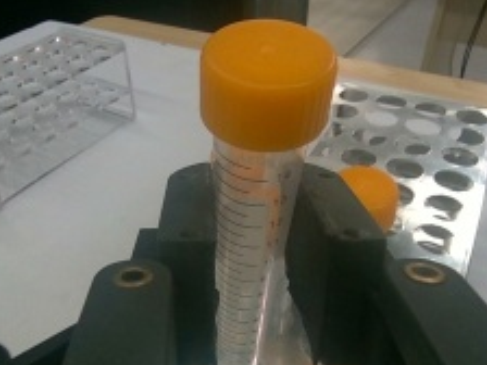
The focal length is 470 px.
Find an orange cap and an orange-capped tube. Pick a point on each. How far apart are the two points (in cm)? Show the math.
Orange cap: pixel (292, 68), depth ≈ 6.3 cm
Orange-capped tube: pixel (246, 94), depth ≈ 6.2 cm
Gap across the image ≈ 0.7 cm
Depth gap = 6.3 − 6.2 = 0.1 cm
Straight-line distance = √(gap across the image² + depth gap²) = √(0.7² + 0.1²) = 0.7 cm
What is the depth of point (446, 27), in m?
1.463
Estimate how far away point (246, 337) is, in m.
0.114
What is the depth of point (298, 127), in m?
0.066
